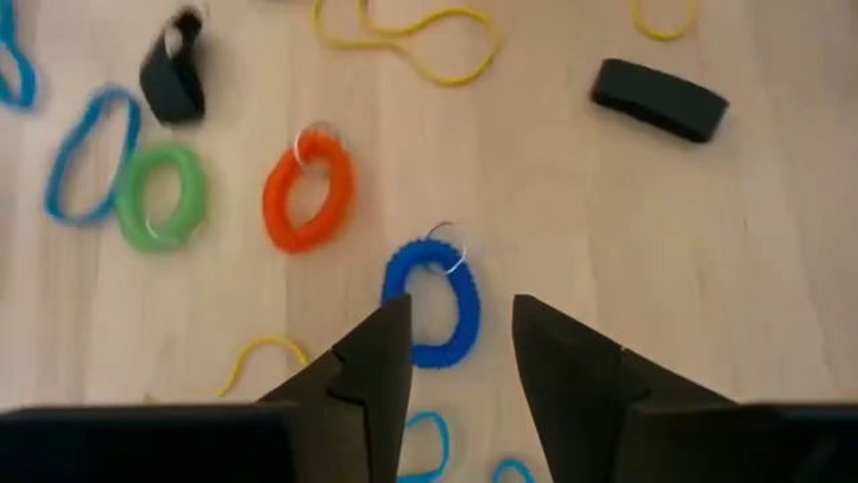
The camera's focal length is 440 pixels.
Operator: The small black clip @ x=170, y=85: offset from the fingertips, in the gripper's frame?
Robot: Left: 13.4 centimetres / up: 5.2 centimetres / forward: 12.5 centimetres.
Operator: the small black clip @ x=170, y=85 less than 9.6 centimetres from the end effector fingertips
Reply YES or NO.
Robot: NO.
